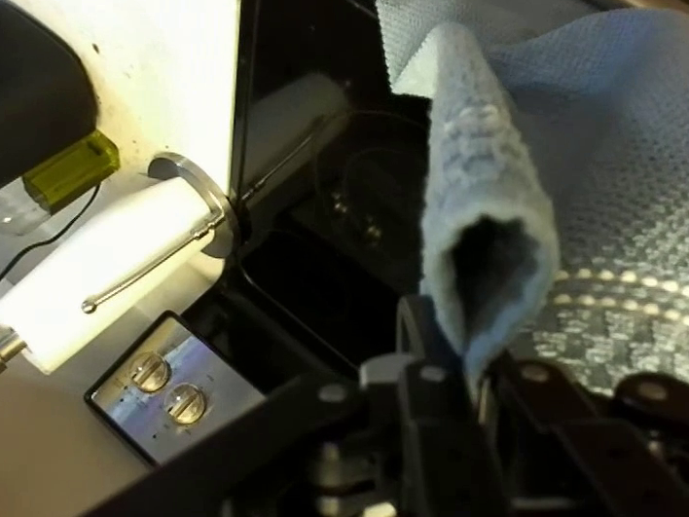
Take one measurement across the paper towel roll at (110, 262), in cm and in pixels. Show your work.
True size ~ 28.1 cm
Endpoints: (21, 337), (196, 191)
Apparent size = sqrt((196 - 21)**2 + (337 - 191)**2) = 228 px
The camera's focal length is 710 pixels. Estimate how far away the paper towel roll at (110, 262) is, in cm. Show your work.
Distance from the camera = focal length * true size / apparent size = 710 * 28.1 / 228 = 87.5 cm
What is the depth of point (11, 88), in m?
0.890
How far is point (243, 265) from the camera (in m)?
1.021
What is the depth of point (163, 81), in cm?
84.8
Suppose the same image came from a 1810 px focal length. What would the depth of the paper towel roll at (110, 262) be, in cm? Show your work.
Distance from the camera = focal length * true size / apparent size = 1810 * 28.1 / 228 = 223.1 cm
